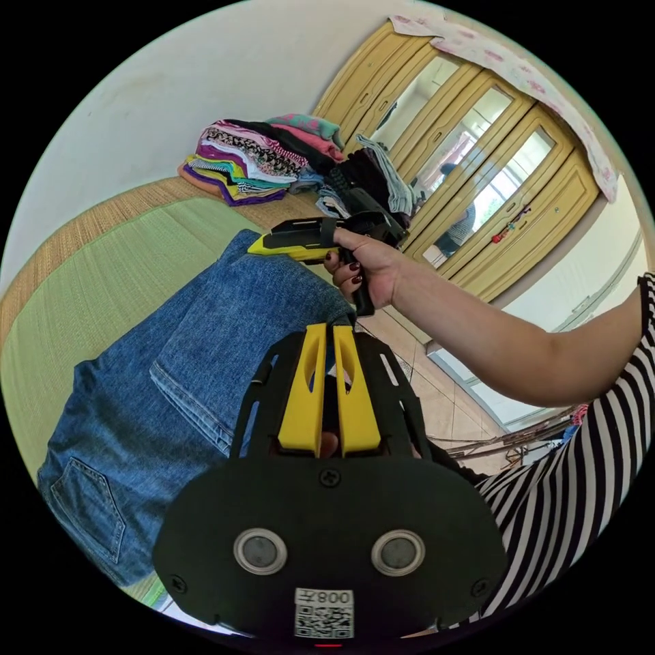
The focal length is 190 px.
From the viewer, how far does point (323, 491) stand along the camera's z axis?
4.4cm

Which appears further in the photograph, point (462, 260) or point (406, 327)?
point (406, 327)

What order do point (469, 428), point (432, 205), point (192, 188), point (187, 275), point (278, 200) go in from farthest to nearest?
1. point (469, 428)
2. point (432, 205)
3. point (278, 200)
4. point (192, 188)
5. point (187, 275)

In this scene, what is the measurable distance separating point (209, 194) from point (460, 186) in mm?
1969

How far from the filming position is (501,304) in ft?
5.200

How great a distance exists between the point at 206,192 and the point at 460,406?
134.27 inches

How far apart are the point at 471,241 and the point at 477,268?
28.3 cm

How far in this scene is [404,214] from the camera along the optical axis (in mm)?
1050

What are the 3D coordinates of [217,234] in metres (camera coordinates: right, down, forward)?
(-0.476, -0.422, 0.669)

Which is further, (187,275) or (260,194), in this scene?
(260,194)

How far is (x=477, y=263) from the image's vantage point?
4.969 ft

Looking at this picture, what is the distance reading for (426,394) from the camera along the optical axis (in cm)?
199.1

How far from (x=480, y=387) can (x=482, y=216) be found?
2282 mm

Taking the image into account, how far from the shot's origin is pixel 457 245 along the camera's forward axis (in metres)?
1.541

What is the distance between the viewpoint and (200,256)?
57.4 cm

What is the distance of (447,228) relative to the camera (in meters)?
1.471

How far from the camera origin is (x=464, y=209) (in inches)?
50.49

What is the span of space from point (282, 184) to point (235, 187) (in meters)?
0.354

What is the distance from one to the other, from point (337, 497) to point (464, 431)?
290.3cm

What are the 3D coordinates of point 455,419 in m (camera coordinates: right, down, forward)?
(1.604, 1.092, 1.999)

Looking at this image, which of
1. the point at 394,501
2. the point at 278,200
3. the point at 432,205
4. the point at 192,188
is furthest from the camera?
the point at 432,205

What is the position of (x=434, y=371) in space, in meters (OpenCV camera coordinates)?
(1.389, 0.491, 2.292)

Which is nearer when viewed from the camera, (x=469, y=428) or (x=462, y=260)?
(x=462, y=260)
